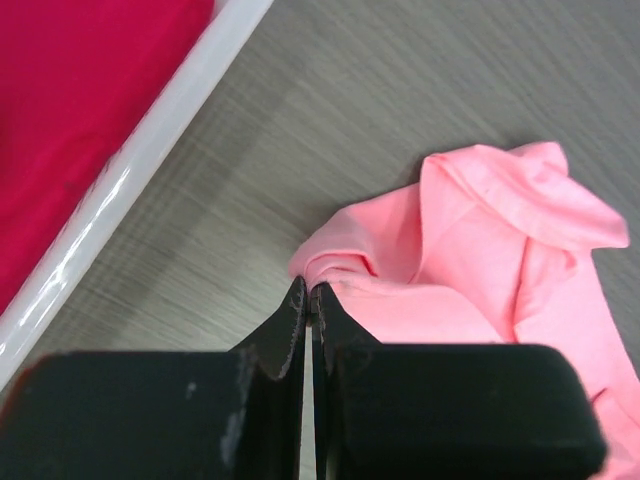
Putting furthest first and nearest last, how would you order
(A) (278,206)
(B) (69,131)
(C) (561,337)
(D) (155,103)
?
(C) (561,337) > (A) (278,206) > (B) (69,131) > (D) (155,103)

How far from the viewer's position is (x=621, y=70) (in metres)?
0.339

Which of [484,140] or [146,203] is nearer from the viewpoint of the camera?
[146,203]

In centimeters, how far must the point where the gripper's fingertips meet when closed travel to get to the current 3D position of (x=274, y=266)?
13.2

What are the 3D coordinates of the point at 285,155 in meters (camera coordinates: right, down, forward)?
(-0.024, -0.060, 0.270)

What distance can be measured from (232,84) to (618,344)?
1.374 feet

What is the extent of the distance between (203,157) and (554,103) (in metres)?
0.286

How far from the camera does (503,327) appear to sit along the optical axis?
1.095ft

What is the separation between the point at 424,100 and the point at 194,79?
19.4cm

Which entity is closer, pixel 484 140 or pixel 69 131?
pixel 69 131

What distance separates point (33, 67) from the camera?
17.5 cm

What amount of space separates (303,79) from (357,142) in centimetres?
5.7

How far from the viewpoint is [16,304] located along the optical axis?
0.151 metres

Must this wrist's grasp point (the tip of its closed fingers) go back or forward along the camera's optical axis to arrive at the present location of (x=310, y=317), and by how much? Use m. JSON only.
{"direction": "back", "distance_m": 0.035}

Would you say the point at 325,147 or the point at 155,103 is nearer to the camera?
the point at 155,103

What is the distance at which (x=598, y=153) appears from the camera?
34.4 cm

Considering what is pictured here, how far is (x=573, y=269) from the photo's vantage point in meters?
0.341

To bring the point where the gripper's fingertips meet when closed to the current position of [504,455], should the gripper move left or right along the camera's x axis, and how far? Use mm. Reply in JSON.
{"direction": "right", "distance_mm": 17}

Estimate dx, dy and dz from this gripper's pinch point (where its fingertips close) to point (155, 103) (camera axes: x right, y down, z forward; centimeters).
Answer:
(-6.2, -7.3, 0.4)

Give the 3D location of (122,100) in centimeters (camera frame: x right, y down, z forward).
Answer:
(-9.1, -6.5, 17.9)

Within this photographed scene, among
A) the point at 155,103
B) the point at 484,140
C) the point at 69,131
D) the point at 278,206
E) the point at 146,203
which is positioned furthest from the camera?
the point at 484,140

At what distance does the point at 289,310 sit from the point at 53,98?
155 mm

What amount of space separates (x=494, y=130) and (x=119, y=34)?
0.267 metres

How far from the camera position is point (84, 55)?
6.92 inches

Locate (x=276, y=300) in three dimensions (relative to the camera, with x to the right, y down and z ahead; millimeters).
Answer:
(-32, 42, 283)

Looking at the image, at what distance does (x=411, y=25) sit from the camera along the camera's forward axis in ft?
0.924

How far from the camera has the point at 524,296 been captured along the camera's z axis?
0.333m
